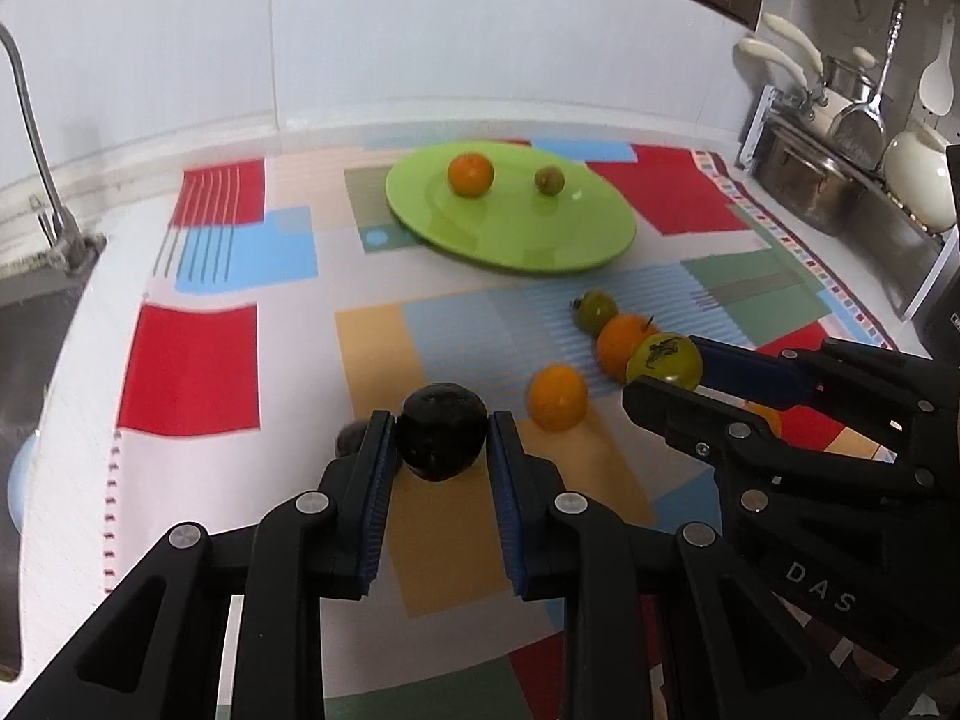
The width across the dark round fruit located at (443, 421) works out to 2.4 centimeters.
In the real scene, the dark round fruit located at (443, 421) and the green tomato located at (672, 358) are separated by 8.9 centimeters, point to point.
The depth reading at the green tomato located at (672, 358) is 13.8 centimeters.
